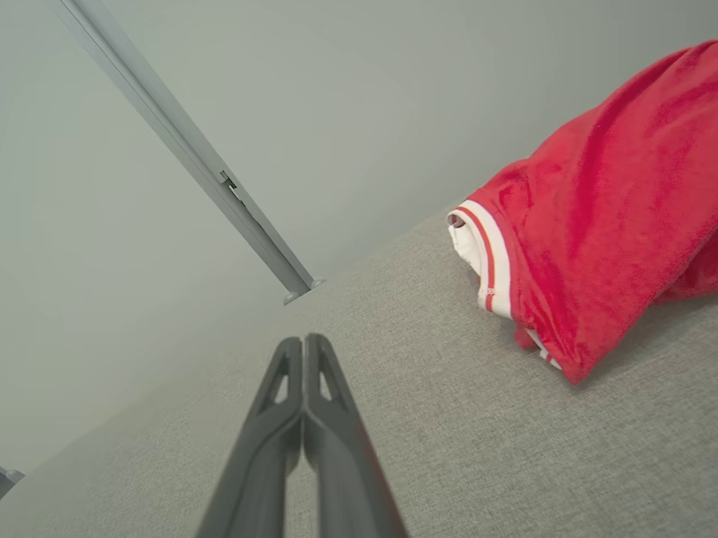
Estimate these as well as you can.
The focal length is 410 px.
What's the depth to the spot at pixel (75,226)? It's about 706mm away.
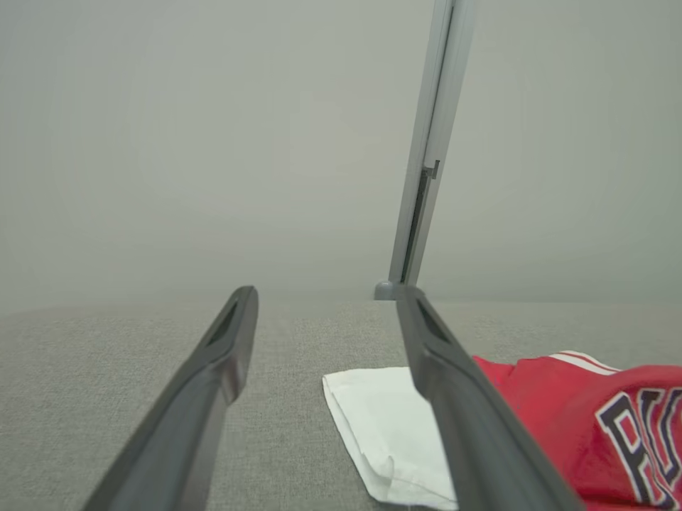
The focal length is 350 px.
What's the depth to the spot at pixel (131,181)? It's about 627mm away.
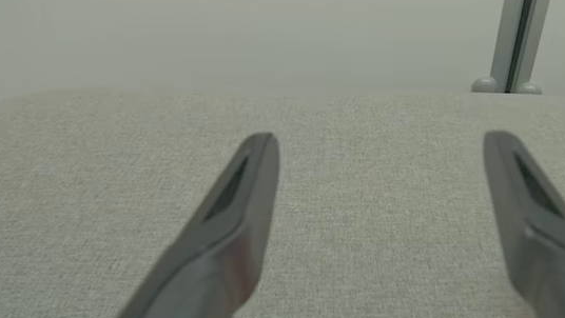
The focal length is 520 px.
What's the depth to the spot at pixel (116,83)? It's about 875mm away.
